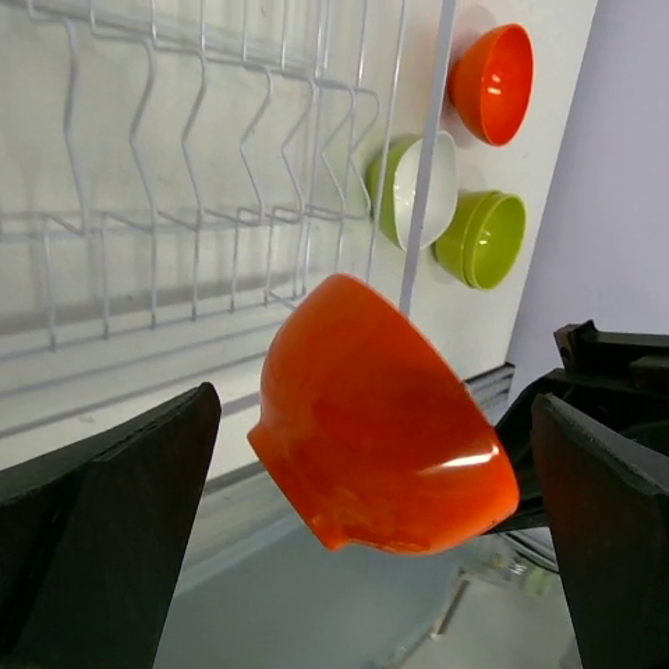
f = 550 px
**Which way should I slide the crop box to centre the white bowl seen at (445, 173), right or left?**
Right.

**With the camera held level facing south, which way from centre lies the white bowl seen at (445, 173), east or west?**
West.

